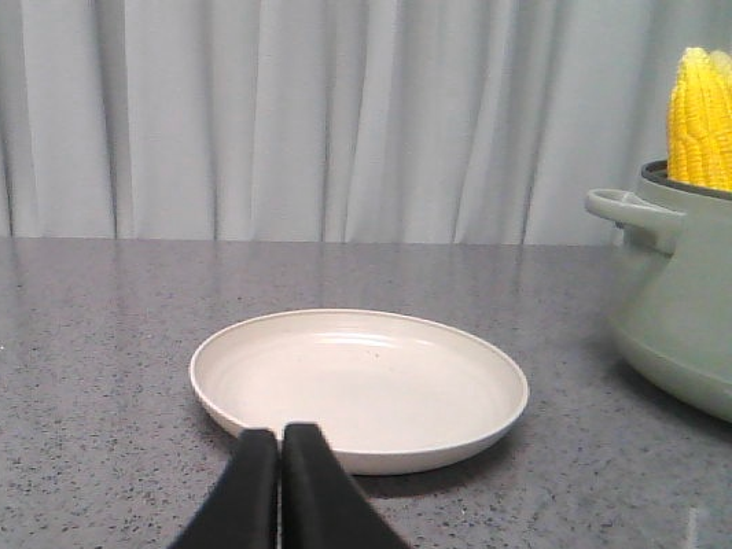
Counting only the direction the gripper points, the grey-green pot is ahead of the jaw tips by 25.9 centimeters.
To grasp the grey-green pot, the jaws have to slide right.
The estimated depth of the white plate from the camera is 41.7 centimeters.
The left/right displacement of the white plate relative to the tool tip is 8.5 centimeters to the right.
